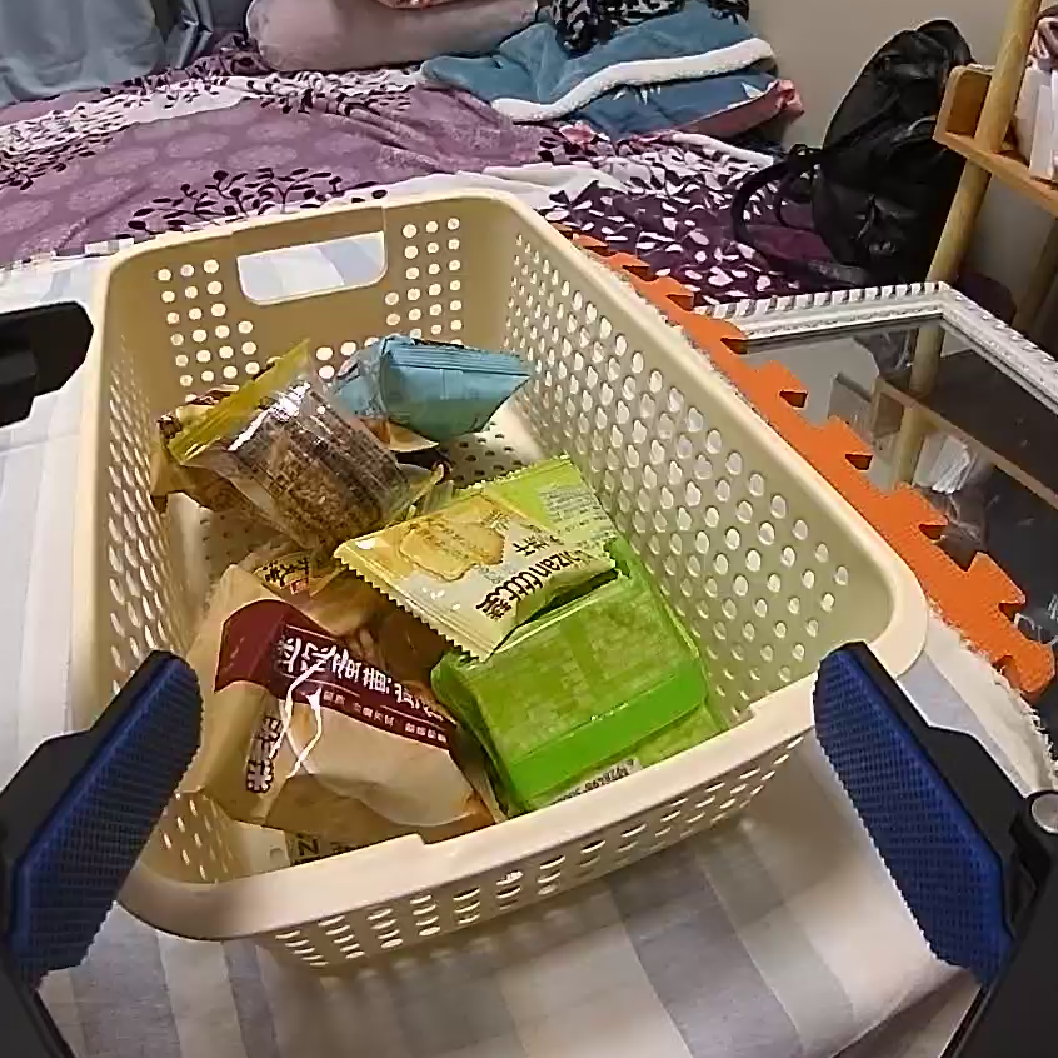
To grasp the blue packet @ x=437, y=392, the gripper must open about 3.7 cm.
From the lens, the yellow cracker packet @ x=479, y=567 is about 21.4 cm away.
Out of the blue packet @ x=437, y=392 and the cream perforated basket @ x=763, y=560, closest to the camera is the cream perforated basket.
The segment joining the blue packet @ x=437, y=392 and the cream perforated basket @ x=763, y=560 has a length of 14.4 cm.
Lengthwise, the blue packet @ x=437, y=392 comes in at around 7.5 cm.
